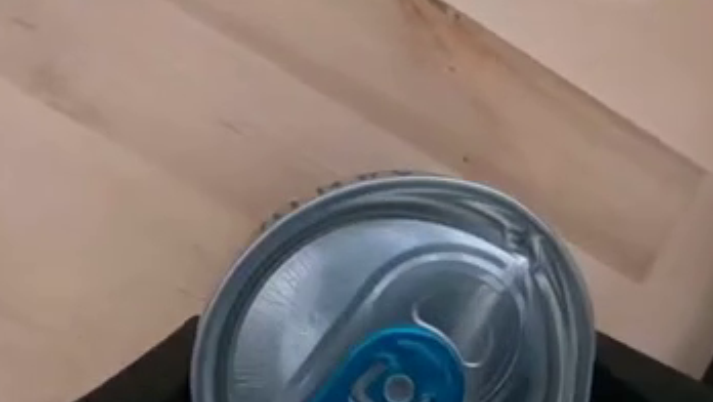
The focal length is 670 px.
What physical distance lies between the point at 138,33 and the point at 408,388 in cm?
16.4

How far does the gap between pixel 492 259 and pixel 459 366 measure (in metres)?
0.013

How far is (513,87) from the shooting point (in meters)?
0.222

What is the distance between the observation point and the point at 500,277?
3.18 inches

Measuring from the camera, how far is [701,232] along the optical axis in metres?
0.233

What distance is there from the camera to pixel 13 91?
20.1 cm

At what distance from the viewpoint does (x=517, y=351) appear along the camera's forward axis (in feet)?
0.267

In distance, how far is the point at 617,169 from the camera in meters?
0.228

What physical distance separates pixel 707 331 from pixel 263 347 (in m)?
0.207

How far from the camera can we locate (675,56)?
22.9cm

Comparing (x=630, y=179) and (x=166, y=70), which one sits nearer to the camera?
(x=166, y=70)

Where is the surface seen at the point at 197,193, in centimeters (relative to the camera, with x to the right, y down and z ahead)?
(-5.1, -0.2, 20.9)

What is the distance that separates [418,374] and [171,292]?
0.481 ft

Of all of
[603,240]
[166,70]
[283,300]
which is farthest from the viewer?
[603,240]

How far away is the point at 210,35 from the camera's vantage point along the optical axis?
208mm

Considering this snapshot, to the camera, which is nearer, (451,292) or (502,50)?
(451,292)

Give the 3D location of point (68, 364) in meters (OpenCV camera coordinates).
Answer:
(-0.092, 0.052, 0.206)

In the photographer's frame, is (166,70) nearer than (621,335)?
Yes

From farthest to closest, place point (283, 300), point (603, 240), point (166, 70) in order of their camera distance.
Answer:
point (603, 240) → point (166, 70) → point (283, 300)

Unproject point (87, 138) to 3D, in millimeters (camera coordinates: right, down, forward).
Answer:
(-84, -20, 204)

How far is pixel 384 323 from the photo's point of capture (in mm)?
80

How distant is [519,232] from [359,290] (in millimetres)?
21
